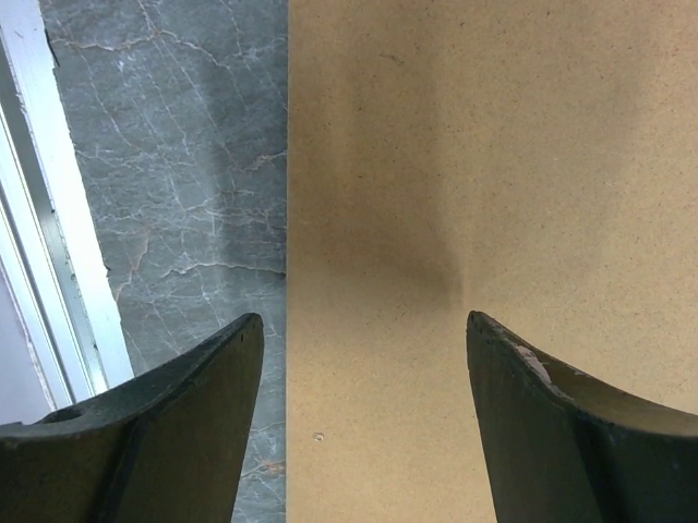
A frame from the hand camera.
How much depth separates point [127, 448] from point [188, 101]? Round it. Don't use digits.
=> Seven centimetres
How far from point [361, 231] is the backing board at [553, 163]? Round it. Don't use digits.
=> Six centimetres
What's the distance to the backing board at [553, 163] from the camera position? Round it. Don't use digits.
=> Fourteen centimetres
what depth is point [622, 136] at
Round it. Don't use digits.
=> Thirteen centimetres
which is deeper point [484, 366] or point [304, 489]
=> Point [304, 489]
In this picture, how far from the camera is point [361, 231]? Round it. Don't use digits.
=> Fifteen centimetres
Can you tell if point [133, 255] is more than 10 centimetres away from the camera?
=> Yes
